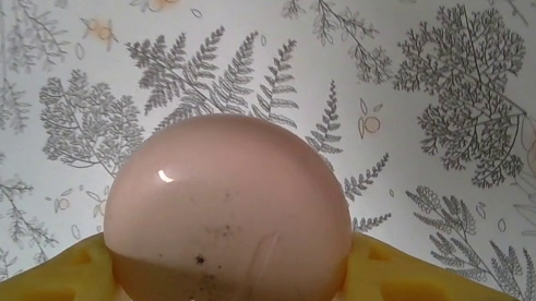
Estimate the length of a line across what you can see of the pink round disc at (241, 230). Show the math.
Real span ≈ 4.6 cm
Endpoints: (106, 208), (348, 248)
Apparent span = √((348 − 106)² + (248 − 208)²) = 245 px
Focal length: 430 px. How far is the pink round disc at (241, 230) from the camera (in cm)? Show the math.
Depth = focal length × real span / apparent span = 430 × 4.6 / 245 = 8.1 cm
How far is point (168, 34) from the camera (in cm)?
23.1
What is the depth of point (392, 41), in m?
0.208
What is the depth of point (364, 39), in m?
0.210
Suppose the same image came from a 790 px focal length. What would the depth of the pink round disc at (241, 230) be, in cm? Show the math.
Depth = focal length × real span / apparent span = 790 × 4.6 / 245 = 14.8 cm
